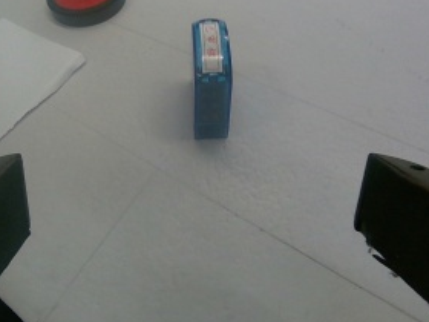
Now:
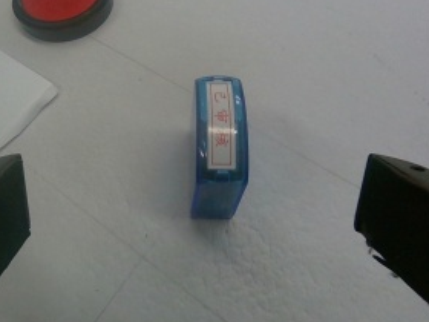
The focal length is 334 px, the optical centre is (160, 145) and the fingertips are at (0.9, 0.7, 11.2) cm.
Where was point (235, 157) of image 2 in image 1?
[221, 66]
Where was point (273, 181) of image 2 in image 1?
[259, 110]
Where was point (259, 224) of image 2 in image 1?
[249, 140]
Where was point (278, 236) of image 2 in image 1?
[264, 148]
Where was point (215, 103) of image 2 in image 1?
[206, 33]
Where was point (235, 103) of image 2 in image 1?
[221, 35]
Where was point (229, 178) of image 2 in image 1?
[218, 78]
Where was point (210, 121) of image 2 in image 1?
[203, 45]
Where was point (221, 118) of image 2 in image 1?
[210, 40]
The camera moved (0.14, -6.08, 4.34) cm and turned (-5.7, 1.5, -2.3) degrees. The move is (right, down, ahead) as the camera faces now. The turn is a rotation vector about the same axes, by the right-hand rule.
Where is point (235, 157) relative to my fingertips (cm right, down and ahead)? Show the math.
Same point in image 1: (221, 66)
Lens distortion: small
With the camera's turn undone = (221, 66) rotated by (5.7, -1.5, 2.3) degrees = (217, 33)
Shift in y = 33 - 157 = -124 px
Pixels from centre = 33 - 145 = -112 px
Depth = (focal length · move down - pixels from centre · move ahead) / shift = (334 · (-6.08) - (-112) · 4.34) / (-124) = (-2030.72 - (-486.08)) / (-124) = -1544.64 / (-124) = 12.5 cm
Right of the camera = (x - centre x) · depth / focal length = (235 - 160) · 12.5 / 334 = 2.8 cm
Down from the camera = (y - centre y) · depth / focal length = (157 - 145) · 12.5 / 334 = 0.4 cm
From the fingertips = (right, down, depth) - fingertips = (2.8, 0.4, 12.5) - (0.9, 0.7, 11.2) = (1.9, -0.3, 1.3) cm
Between the fingers? maybe
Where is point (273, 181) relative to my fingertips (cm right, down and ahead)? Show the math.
Same point in image 1: (259, 110)
Lens distortion: small
With the camera's turn undone = (259, 110) rotated by (5.7, -1.5, 2.3) degrees = (253, 80)
Shift in y = 80 - 181 = -101 px
Pixels from centre = 80 - 145 = -65 px
Depth = (focal length · move down - pixels from centre · move ahead) / shift = (334 · (-6.08) - (-65) · 4.34) / (-101) = (-2030.72 - (-282.1)) / (-101) = -1748.62 / (-101) = 17.3 cm
Right of the camera = (x - centre x) · depth / focal length = (273 - 160) · 17.3 / 334 = 5.9 cm
Down from the camera = (y - centre y) · depth / focal length = (181 - 145) · 17.3 / 334 = 1.9 cm
From the fingertips = (right, down, depth) - fingertips = (5.9, 1.9, 17.3) - (0.9, 0.7, 11.2) = (5.0, 1.2, 6.1) cm
Between the fingers? no
